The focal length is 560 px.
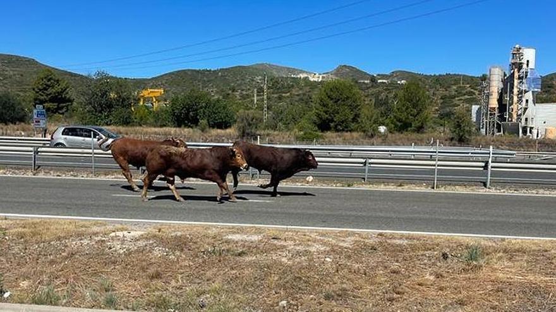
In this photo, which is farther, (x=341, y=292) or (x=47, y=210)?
(x=47, y=210)

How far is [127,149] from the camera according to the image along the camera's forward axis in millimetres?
14172

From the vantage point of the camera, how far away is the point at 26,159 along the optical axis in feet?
69.7

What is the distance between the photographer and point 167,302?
545 cm

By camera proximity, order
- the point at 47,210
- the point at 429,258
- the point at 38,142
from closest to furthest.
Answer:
the point at 429,258, the point at 47,210, the point at 38,142

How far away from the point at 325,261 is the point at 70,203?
7624 mm

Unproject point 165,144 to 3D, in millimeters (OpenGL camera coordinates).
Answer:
(-2553, 257, -12633)

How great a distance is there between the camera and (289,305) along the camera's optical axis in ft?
17.9

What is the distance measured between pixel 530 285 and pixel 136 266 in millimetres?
4425

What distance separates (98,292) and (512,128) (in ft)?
204

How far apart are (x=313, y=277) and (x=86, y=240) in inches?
136

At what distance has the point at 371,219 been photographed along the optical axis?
11094 mm

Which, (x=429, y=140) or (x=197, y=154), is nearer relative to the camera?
(x=197, y=154)

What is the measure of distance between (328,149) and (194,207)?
8.60 meters

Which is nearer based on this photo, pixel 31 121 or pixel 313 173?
pixel 313 173

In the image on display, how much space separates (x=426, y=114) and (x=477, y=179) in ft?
156

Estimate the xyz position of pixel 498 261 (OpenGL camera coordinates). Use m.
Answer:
(2.77, -1.32, -6.99)

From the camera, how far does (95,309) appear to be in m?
5.00

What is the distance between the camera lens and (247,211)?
11.5 metres

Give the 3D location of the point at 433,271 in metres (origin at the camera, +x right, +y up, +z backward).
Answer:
(1.82, -1.35, -6.52)

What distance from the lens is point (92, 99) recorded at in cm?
6719

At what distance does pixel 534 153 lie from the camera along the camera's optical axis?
24031mm

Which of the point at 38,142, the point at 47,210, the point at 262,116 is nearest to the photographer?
the point at 47,210
